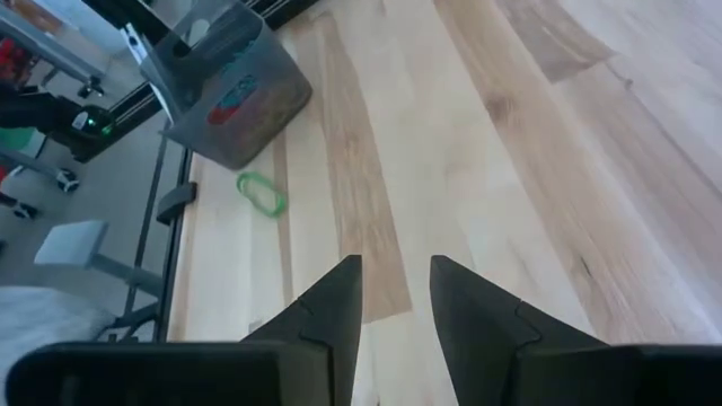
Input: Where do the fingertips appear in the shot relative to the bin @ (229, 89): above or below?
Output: Below.
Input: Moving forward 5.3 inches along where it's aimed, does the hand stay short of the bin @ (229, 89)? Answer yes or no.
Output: Yes.
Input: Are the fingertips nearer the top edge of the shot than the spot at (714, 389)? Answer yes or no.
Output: Yes.
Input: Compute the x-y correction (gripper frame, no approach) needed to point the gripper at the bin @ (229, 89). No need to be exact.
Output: Left by 13 centimeters, then up by 4 centimeters.
